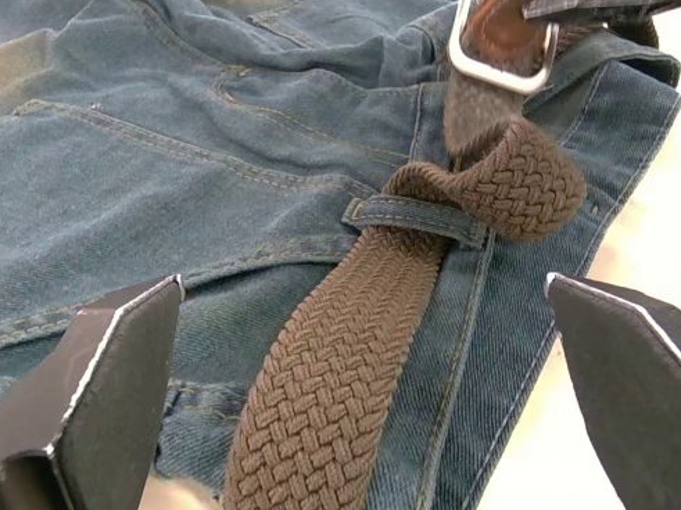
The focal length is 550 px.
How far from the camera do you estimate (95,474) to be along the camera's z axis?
0.064m

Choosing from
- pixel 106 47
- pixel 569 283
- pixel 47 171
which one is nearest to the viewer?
pixel 569 283

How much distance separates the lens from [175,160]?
9.38 inches

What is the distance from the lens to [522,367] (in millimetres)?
169

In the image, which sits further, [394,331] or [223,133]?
[223,133]

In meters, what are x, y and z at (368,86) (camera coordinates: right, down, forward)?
(0.014, -0.088, 0.285)

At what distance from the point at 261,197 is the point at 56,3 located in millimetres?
231

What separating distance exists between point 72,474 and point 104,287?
135mm

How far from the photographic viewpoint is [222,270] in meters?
0.186

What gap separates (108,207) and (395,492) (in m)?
0.154

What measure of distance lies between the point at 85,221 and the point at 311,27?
21.9 centimetres

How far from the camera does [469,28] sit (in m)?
0.208

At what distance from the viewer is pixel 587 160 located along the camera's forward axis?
0.763ft

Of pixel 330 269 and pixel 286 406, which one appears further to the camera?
pixel 330 269

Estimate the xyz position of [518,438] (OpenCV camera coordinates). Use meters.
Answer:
(0.051, 0.053, 0.157)

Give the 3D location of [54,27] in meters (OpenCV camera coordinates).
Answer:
(-0.172, -0.137, 0.321)

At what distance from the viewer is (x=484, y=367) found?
0.166 m

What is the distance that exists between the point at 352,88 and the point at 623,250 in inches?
5.72

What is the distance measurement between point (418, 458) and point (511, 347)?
52 mm

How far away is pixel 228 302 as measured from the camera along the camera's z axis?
17.6 centimetres

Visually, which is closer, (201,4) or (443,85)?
(443,85)

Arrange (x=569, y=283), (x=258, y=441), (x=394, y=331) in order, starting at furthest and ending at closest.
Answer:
1. (x=394, y=331)
2. (x=258, y=441)
3. (x=569, y=283)

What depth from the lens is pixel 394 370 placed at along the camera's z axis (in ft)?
0.478
